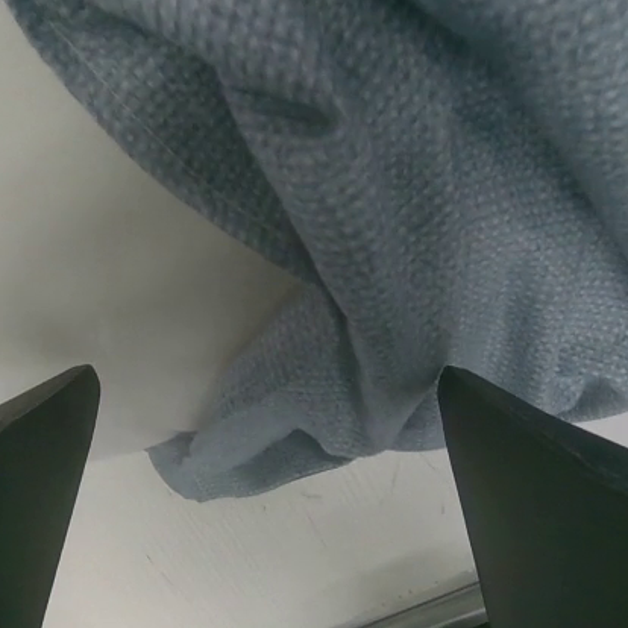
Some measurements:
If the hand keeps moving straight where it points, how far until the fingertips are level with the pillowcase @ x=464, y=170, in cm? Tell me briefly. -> Looks like 1.7 cm.
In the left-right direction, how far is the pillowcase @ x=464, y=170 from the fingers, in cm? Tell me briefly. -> 4.2 cm right, more or less.
